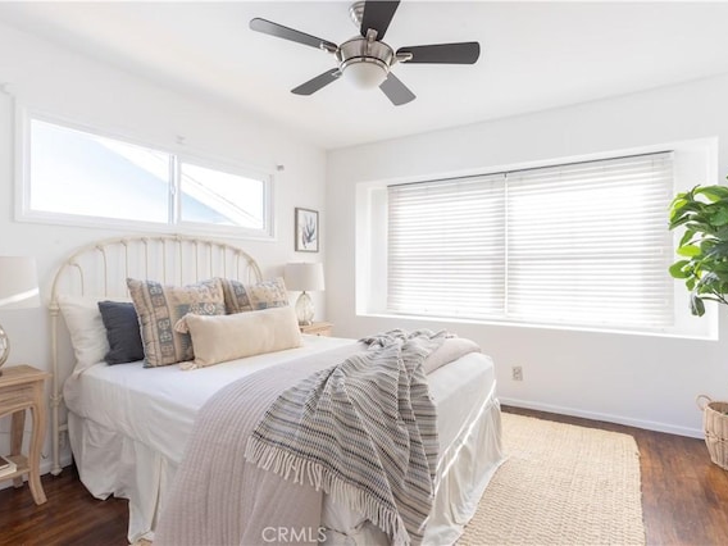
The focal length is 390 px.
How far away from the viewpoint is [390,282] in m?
4.39

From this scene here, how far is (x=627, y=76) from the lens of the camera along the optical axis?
105 inches

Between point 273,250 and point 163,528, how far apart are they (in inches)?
107

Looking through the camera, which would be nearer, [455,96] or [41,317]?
[41,317]

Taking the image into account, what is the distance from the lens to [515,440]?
107 inches

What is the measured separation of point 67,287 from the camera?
2452 millimetres

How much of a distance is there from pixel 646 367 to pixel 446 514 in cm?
221

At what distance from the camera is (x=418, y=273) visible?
13.8ft

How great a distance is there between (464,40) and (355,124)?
5.01 ft

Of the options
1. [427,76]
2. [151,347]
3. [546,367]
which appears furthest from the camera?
[546,367]

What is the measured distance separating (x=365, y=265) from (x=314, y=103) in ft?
6.16

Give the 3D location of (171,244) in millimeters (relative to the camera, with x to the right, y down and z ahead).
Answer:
(-1459, -219, 2993)

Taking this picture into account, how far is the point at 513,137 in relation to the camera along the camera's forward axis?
3416mm

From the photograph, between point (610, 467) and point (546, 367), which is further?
point (546, 367)

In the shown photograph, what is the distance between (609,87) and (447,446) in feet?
9.39

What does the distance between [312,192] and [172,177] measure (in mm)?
1582

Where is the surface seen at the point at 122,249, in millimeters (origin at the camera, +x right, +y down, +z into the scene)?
(-1655, -163, 2722)

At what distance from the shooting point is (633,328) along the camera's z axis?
315 centimetres

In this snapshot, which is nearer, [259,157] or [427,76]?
[427,76]

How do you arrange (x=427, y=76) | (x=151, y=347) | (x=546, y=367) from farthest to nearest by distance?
(x=546, y=367), (x=427, y=76), (x=151, y=347)

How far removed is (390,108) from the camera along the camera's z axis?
129 inches

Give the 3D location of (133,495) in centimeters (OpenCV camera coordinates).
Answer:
(-112, 109, 194)

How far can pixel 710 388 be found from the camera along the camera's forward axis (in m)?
2.71
